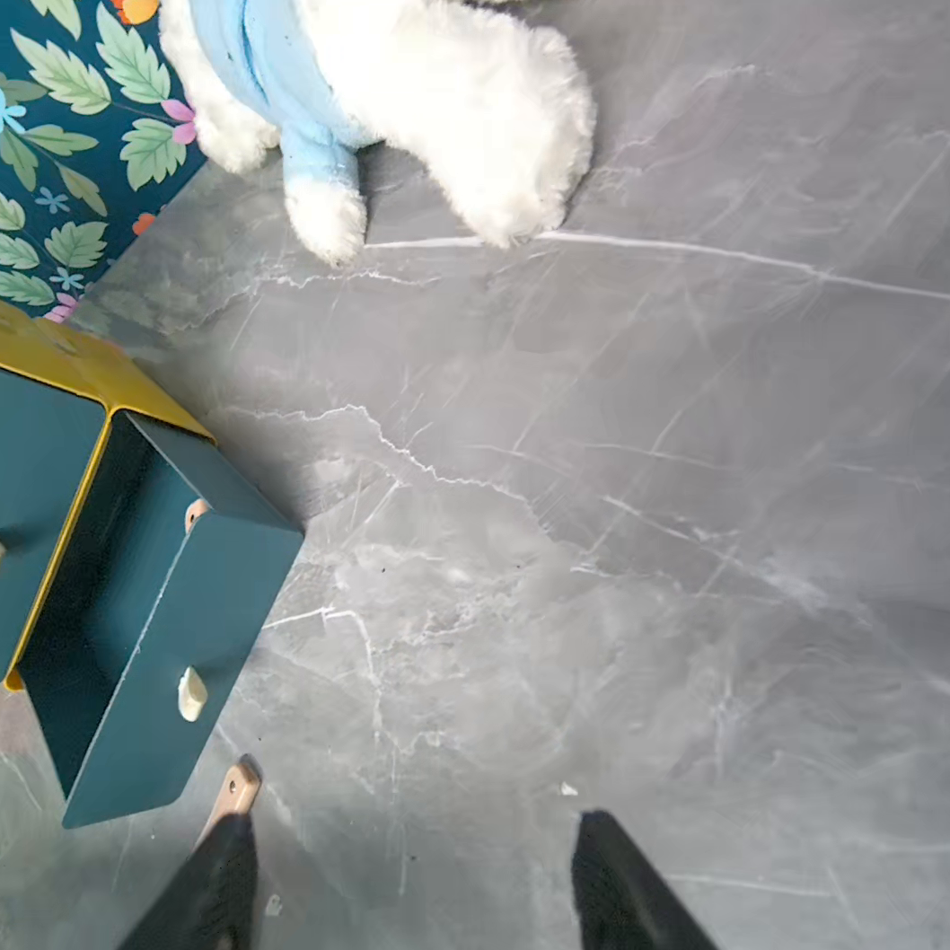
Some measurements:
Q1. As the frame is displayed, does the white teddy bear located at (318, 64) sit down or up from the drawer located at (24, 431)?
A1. up

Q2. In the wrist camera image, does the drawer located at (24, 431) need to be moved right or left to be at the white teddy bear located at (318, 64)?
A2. right

